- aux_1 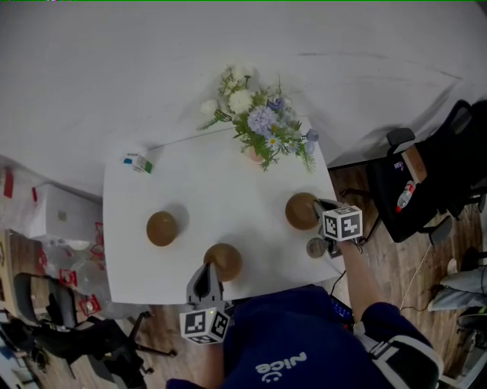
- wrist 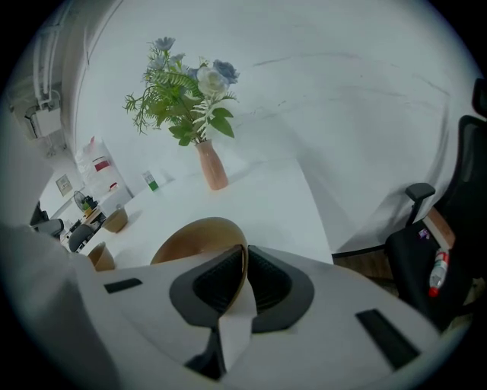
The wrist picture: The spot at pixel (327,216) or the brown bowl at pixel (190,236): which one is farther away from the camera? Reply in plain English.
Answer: I think the spot at pixel (327,216).
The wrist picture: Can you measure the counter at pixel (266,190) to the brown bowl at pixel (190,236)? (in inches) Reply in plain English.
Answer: Somewhere around 7.0 in.
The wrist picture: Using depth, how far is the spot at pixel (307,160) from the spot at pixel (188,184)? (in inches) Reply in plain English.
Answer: Roughly 17.7 in.
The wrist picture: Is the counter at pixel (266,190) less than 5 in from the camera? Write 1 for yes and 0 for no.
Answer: 0
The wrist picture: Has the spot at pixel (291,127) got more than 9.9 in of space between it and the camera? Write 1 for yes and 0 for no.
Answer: 1
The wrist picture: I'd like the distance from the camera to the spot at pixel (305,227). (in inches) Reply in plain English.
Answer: I'd say 6.0 in.
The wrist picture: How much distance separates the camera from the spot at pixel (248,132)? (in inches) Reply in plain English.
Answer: Estimated at 14.0 in.
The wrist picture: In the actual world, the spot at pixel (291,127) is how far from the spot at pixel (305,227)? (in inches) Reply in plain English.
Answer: Estimated: 11.9 in.
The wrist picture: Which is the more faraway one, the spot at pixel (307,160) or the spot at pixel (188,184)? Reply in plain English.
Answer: The spot at pixel (188,184) sits farther back.
